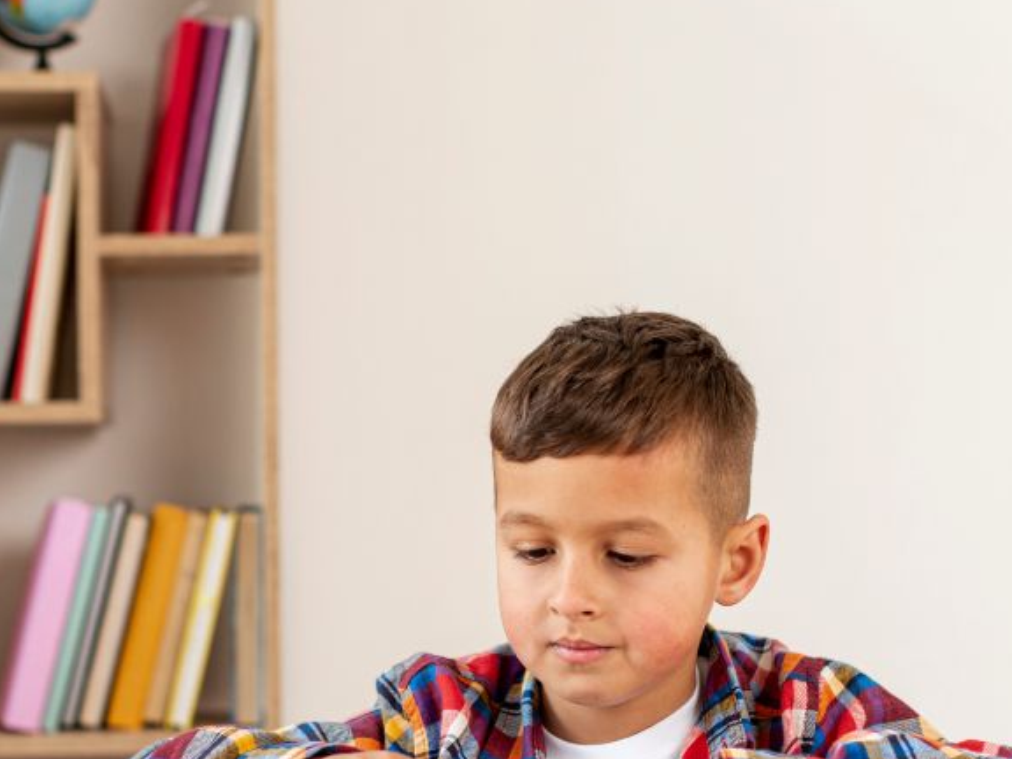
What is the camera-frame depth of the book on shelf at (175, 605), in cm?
210.5
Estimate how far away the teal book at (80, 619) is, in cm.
209.8
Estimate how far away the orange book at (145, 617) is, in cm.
210.0
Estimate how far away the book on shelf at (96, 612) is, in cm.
210.2
